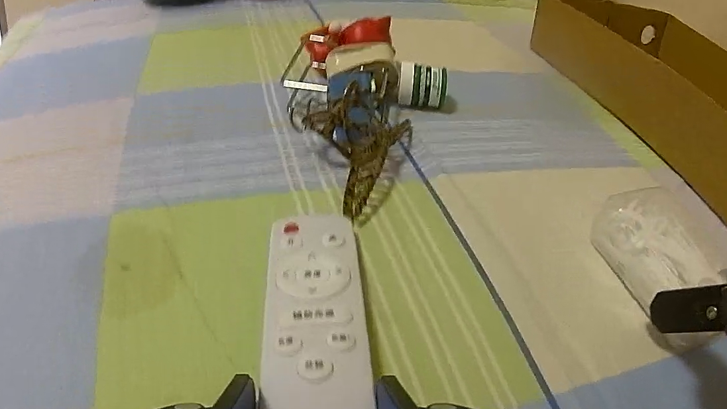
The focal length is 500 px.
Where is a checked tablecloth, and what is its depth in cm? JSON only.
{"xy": [20, 269], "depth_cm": 22.1}
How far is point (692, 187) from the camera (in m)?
0.281
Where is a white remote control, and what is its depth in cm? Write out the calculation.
Position in the image: (317, 355)
Opposite edges: (259, 366), (371, 366)
Size in pixels = 371 - 259 = 112 px
Actual size: about 3.7 cm
Depth = focal length * actual size / size in pixels = 500 * 3.7 / 112 = 16.5 cm
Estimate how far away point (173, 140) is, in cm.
30.2
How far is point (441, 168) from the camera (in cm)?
28.4
